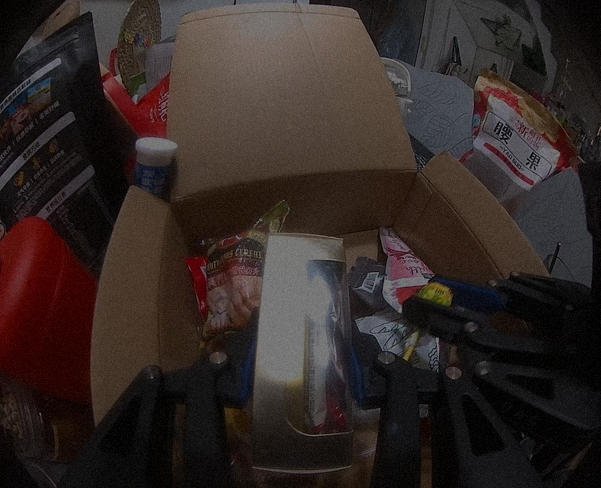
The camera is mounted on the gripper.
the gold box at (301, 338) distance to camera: 8.1 cm
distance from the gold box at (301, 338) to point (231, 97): 18.9 cm
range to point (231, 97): 15.6 cm
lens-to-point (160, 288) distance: 11.5 cm
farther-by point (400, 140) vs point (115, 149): 7.3 cm
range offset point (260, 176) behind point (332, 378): 9.4 cm
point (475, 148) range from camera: 20.7 cm
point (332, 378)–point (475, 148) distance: 30.9 cm
